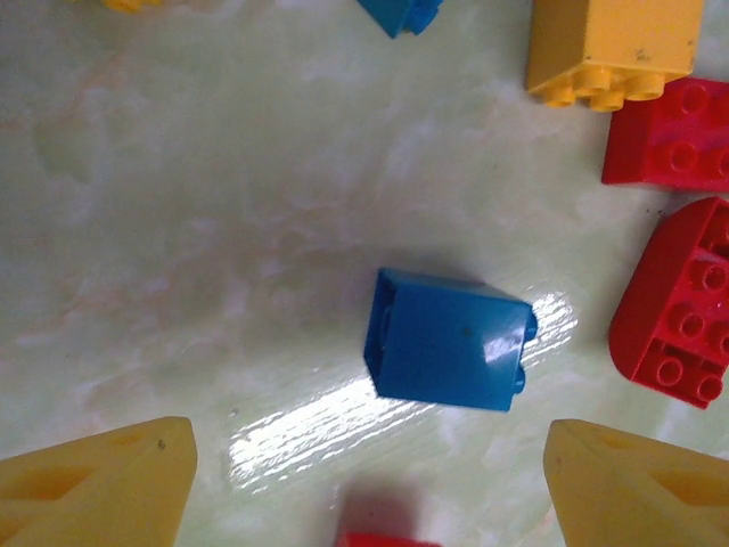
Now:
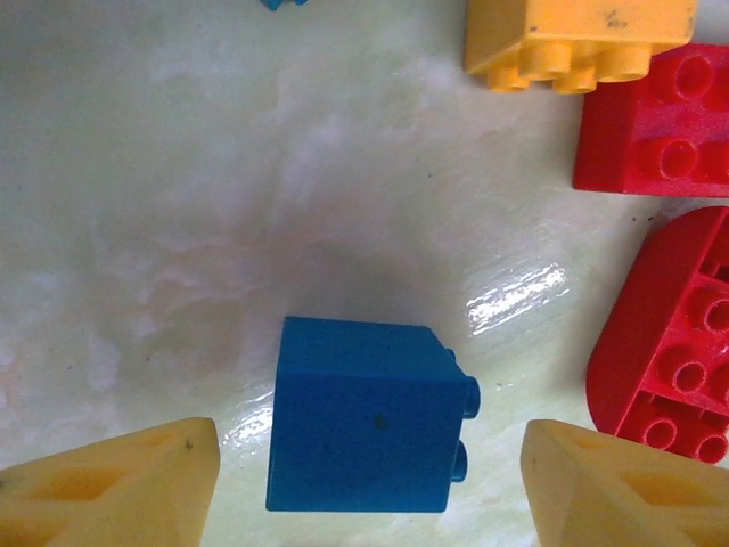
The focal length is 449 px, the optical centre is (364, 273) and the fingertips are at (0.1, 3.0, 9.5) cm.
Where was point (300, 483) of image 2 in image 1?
[403, 374]
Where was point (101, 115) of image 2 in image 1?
[263, 103]
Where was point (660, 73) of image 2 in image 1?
[670, 96]
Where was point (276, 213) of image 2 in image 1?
[380, 185]
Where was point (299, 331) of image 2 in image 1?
[395, 273]
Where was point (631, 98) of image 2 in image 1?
[649, 113]
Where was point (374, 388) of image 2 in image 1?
[463, 303]
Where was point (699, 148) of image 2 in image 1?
[698, 152]
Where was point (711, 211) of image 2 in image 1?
[707, 200]
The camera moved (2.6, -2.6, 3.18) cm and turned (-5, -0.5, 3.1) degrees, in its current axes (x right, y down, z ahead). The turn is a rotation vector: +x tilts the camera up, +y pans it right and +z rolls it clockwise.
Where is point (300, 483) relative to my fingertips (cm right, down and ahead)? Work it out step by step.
Match in image 1: (403, 374)
Lens distortion: small
With the camera's turn undone = (403, 374) rotated by (5, 0.5, -3.1) degrees = (411, 331)
Parallax in y = 331 − 483 = -152 px
Pixels from centre = 331 − 273 = 58 px
Depth = (focal length × move down − pixels from centre × move ahead) ÷ parallax = (449 × (-2.6) − 58 × 3.18) ÷ (-152) = (-1167.4 − 184.44) ÷ (-152) = -1351.84 ÷ (-152) = 8.9 cm
Right of the camera = (x − centre x) × depth ÷ focal length = (300 − 364) × 8.9 ÷ 449 = -1.3 cm
Down from the camera = (y − centre y) × depth ÷ focal length = (483 − 273) × 8.9 ÷ 449 = 4.2 cm
From the fingertips = (right, down, depth) − fingertips = (-1.3, 4.2, 8.9) − (0.1, 3.0, 9.5) = (-1.4, 1.2, -0.6) cm
If I closed now, would that point be between the fingertips? yes
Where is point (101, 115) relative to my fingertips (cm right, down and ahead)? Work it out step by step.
Match in image 1: (263, 103)
Lens distortion: small
With the camera's turn undone = (263, 103) rotated by (5, 0.5, -3.1) degrees = (253, 63)
Parallax in x = 253 − 101 = 152 px
Pixels from centre = 253 − 364 = -111 px
Depth = (focal length × move right − pixels from centre × move ahead) ÷ parallax = (449 × 2.6 − (-111) × 3.18) ÷ 152 = (1167.4 − (-352.98)) ÷ 152 = 1520.38 ÷ 152 = 10.0 cm
Right of the camera = (x − centre x) × depth ÷ focal length = (101 − 364) × 10.0 ÷ 449 = -5.9 cm
Down from the camera = (y − centre y) × depth ÷ focal length = (115 − 273) × 10.0 ÷ 449 = -3.5 cm
From the fingertips = (right, down, depth) − fingertips = (-5.9, -3.5, 10.0) − (0.1, 3.0, 9.5) = (-6.0, -6.5, 0.5) cm
If I closed now, would that point be between the fingertips? no
